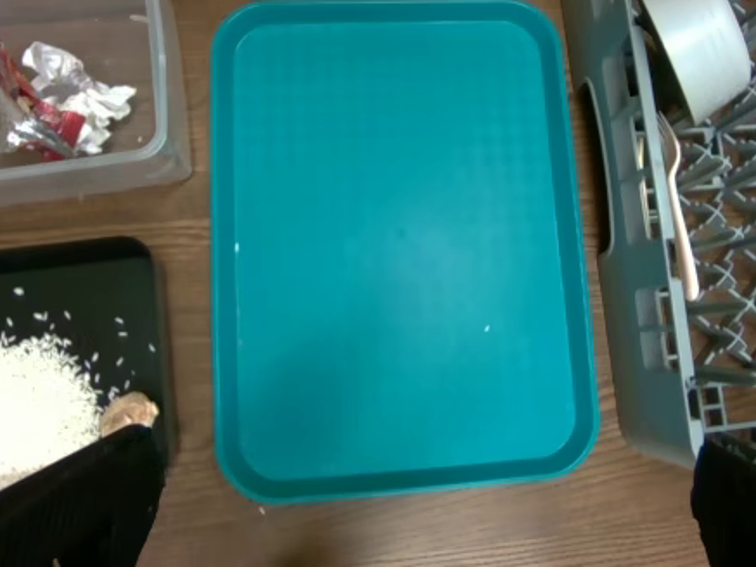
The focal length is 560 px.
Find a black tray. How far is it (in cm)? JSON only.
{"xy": [90, 279], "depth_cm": 44.5}
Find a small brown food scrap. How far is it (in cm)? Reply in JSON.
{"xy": [134, 410], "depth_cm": 41.8}
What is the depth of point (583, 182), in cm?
49.8
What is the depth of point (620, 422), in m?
0.468
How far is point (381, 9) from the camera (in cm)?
49.4
